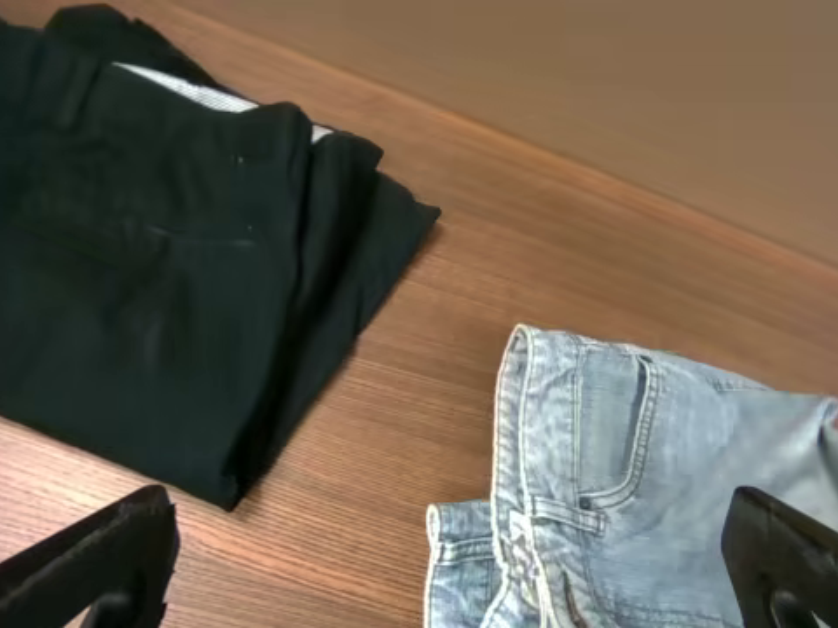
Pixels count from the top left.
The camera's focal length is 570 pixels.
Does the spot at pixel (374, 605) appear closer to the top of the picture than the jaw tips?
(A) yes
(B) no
B
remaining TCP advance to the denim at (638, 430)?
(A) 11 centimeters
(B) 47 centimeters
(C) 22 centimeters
C
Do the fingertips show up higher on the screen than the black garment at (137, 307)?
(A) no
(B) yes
A
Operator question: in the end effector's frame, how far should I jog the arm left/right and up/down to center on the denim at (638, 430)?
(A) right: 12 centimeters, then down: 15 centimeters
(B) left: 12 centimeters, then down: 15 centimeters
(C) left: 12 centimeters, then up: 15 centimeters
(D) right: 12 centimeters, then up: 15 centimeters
A
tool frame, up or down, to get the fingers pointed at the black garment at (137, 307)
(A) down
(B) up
A
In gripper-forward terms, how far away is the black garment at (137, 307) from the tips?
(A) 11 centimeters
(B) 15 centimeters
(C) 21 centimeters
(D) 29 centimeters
C
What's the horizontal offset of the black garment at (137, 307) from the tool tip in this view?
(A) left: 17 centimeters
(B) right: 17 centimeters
A
